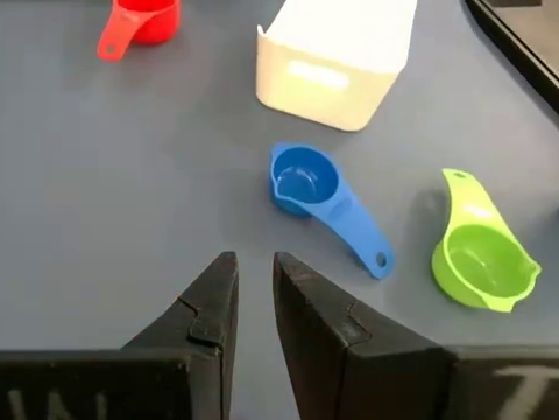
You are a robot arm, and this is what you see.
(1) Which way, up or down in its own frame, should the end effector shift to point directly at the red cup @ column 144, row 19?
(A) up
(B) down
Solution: A
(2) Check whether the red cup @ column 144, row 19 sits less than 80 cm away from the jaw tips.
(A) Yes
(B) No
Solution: A
